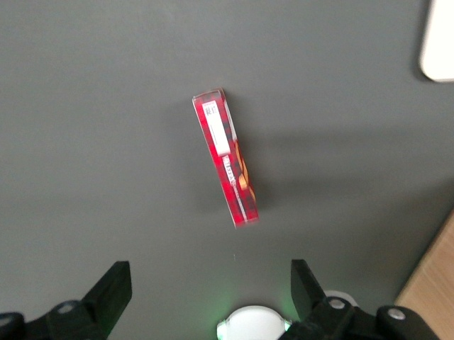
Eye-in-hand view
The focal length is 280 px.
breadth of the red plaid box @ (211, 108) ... 0.045 meters
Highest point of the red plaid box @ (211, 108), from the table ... 0.087 meters
